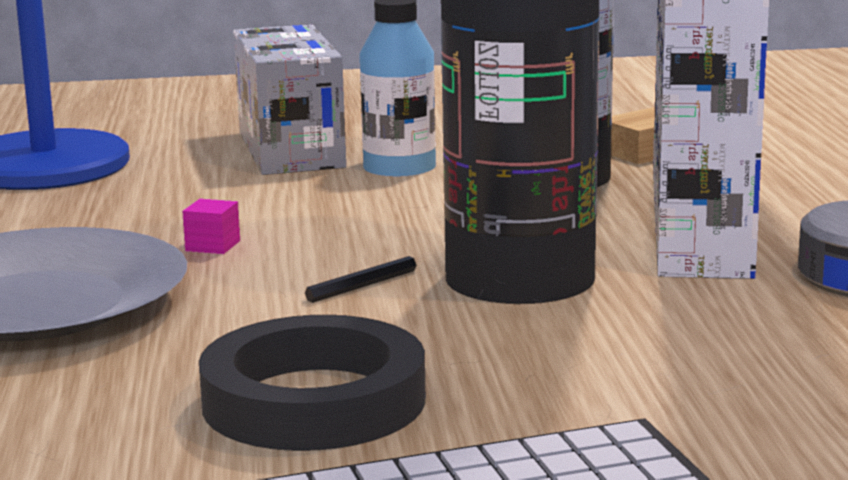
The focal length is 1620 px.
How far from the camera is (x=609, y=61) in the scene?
1.10 meters

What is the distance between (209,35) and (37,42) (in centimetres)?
236.7

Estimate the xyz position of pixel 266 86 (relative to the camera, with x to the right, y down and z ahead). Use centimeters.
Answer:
(-11.1, -10.8, 114.2)

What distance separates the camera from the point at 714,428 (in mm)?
753

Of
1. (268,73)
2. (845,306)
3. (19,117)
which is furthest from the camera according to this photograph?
(19,117)

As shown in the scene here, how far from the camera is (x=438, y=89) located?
140.1cm

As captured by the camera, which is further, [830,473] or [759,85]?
[759,85]

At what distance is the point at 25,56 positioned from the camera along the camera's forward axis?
1160 millimetres

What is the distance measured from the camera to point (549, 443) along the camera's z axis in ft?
2.31

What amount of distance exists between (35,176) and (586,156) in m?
0.43

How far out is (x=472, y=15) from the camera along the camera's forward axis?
2.841 ft

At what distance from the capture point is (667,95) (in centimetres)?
91.0

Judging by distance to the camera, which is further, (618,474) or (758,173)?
(758,173)

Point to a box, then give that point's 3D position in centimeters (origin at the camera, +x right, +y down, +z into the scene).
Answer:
(290, 99), at (-9.5, -10.0, 114.9)

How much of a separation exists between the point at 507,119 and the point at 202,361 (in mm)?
218

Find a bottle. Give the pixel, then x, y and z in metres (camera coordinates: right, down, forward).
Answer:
[397, 93], at (-0.019, -0.103, 1.133)

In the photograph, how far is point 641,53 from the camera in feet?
11.12

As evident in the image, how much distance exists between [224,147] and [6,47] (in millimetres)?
2480

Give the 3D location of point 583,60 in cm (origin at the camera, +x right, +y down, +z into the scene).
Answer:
(8.7, -9.8, 87.9)
